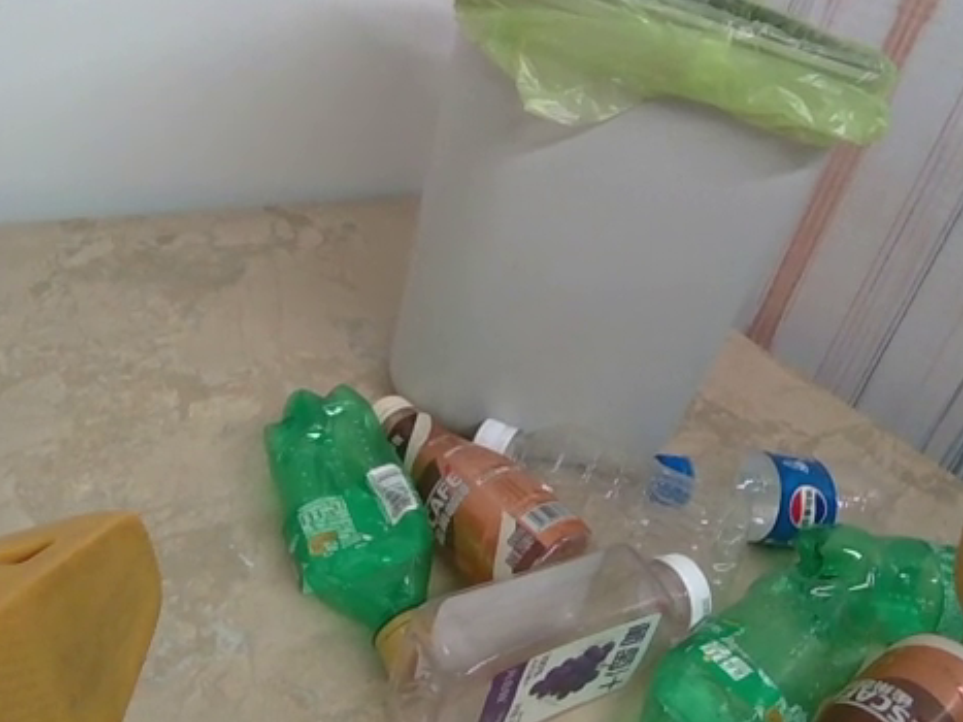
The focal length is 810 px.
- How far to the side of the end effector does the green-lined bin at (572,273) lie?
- right: 0.5 in
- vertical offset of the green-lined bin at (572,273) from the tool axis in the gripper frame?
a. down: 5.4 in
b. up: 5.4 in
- a.
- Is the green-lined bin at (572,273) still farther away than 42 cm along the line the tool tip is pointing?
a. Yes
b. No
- b.
